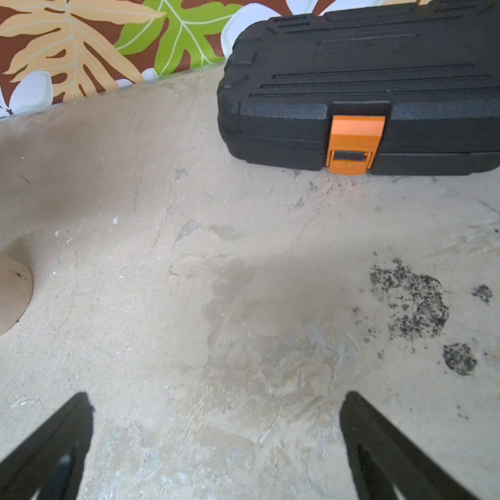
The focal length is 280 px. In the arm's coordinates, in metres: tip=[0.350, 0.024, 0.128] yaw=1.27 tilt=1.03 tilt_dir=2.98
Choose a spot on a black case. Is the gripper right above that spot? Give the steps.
Black case: pixel (388, 86)
Spot straight below the gripper: (254, 422)
Error right in the picture ≈ 0.122 m
Error up in the picture ≈ 0.202 m
Picture right, in the arm's axes = (cos(yaw), sin(yaw)) = (cos(1.27), sin(1.27)) = (0.296, 0.955)
Picture up, in the arm's axes = (-sin(yaw), cos(yaw)) = (-0.955, 0.296)
Move = error right * picture right + error up * picture up = 0.122 * (0.296, 0.955) + 0.202 * (-0.955, 0.296) = (-0.157, 0.176) m
New position = tip + move = (0.350, 0.024) + (-0.157, 0.176) = (0.193, 0.200) m
Distance to move = sqrt((-0.157)^2 + 0.176^2) = 0.236 m
Lined up (within 0.02 m)? 0.236 >= 0.02, so no
